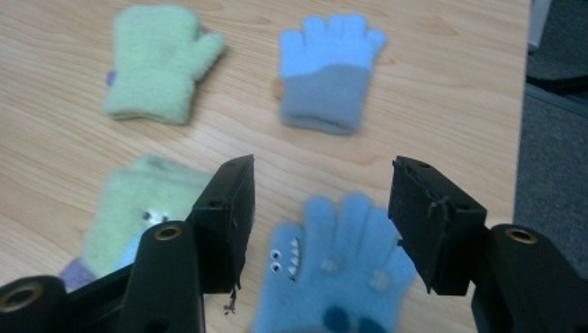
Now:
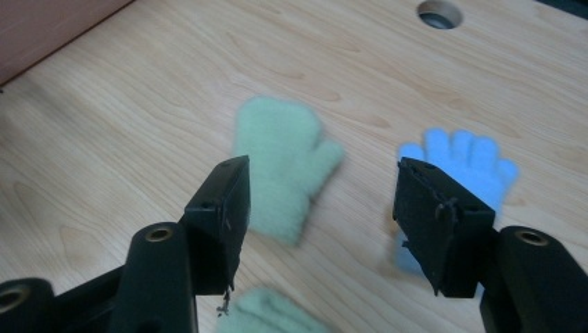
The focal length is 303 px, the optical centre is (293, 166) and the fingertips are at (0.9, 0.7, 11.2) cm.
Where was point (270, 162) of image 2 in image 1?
[150, 54]
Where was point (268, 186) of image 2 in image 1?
[149, 73]
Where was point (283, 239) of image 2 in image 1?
[169, 112]
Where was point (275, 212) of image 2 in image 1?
[158, 93]
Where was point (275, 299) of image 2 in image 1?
[164, 162]
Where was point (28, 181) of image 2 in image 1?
out of view
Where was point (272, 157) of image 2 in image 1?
[152, 50]
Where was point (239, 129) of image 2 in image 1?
[116, 34]
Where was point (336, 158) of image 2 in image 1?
[218, 47]
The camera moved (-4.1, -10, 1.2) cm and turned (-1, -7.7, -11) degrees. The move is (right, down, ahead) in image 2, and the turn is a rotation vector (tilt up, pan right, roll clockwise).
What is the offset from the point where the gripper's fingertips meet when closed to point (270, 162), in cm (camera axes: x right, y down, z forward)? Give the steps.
In image 1: (150, 54)
Lens distortion: small
Without the rotation = (150, 54) rotated by (1, 7.7, 11) degrees = (219, 33)
Parallax in y = 33 - 162 = -129 px
Pixels from centre = 33 - 166 = -133 px
Depth = (focal length * move down - pixels from centre * move ahead) / parallax = (303 * (-10) - (-133) * 1.2) / (-129) = (-3030 - (-159.6)) / (-129) = -2870.4 / (-129) = 22.3 cm
Right of the camera = (x - centre x) * depth / focal length = (270 - 293) * 22.3 / 303 = -1.7 cm
Down from the camera = (y - centre y) * depth / focal length = (162 - 166) * 22.3 / 303 = -0.3 cm
From the fingertips = (right, down, depth) - fingertips = (-1.7, -0.3, 22.3) - (0.9, 0.7, 11.2) = (-2.6, -1.0, 11.1) cm
Between the fingers? no
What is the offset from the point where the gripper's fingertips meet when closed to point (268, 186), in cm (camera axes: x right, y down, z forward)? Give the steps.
In image 1: (149, 73)
Lens distortion: small
Without the rotation = (149, 73) rotated by (1, 7.7, 11) degrees = (215, 51)
Parallax in y = 51 - 186 = -135 px
Pixels from centre = 51 - 166 = -115 px
Depth = (focal length * move down - pixels from centre * move ahead) / parallax = (303 * (-10) - (-115) * 1.2) / (-135) = (-3030 - (-138)) / (-135) = -2892 / (-135) = 21.4 cm
Right of the camera = (x - centre x) * depth / focal length = (268 - 293) * 21.4 / 303 = -1.8 cm
Down from the camera = (y - centre y) * depth / focal length = (186 - 166) * 21.4 / 303 = 1.4 cm
From the fingertips = (right, down, depth) - fingertips = (-1.8, 1.4, 21.4) - (0.9, 0.7, 11.2) = (-2.7, 0.7, 10.2) cm
Between the fingers? no
